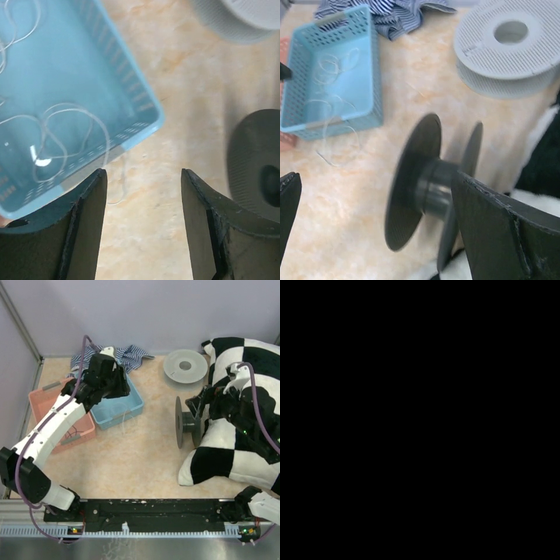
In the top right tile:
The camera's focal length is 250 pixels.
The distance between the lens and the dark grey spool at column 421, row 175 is 0.330 m.
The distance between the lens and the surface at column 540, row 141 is 0.352 m.
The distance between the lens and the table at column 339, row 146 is 0.534 m.
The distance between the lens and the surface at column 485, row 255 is 0.106 m.
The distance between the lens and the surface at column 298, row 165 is 0.535 m.
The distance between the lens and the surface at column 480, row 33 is 0.488 m.
